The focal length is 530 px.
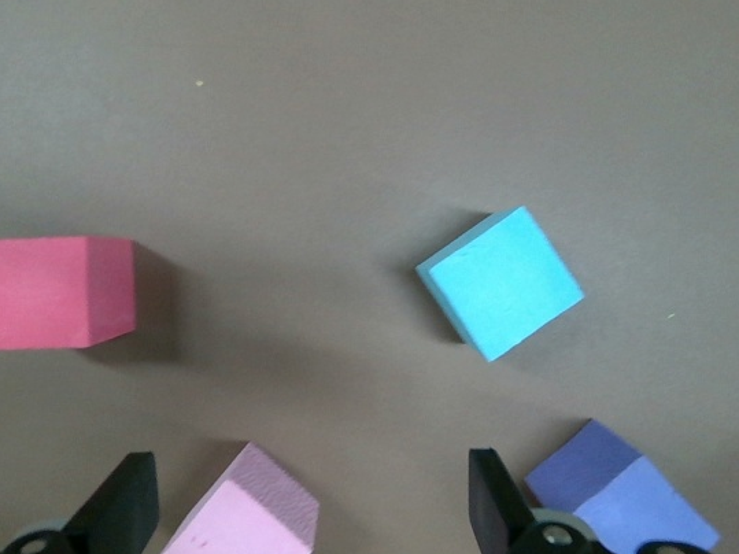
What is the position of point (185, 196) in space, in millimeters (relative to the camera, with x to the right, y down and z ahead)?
(-117, -51, 332)

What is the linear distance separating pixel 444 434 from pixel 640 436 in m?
0.124

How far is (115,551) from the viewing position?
4.76 inches

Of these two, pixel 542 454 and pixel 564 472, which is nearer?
pixel 564 472

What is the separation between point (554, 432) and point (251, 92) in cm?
28.9

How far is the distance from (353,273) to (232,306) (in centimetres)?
8.0

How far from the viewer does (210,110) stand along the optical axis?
1.084 ft

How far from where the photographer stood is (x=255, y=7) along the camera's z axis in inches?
12.93

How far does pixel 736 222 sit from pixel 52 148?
1.434ft

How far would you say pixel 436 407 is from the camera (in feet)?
1.117

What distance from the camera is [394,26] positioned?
0.330m

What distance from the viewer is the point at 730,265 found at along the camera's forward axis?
1.114 feet

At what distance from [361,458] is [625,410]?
0.559 feet

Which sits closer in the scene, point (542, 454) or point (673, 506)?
point (673, 506)

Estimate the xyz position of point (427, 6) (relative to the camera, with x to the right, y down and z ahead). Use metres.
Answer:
(0.036, -0.171, 0.330)

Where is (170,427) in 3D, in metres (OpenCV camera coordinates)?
(-0.128, 0.097, 0.338)

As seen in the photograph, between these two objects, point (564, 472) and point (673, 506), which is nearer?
point (673, 506)

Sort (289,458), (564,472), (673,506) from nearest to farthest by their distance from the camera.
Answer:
(673,506) → (564,472) → (289,458)

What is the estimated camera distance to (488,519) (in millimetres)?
130

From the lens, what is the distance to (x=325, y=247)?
33.5 centimetres

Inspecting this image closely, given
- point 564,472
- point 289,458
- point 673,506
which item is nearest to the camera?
point 673,506

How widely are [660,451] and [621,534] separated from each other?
0.266 ft

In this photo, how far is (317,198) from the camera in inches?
13.14
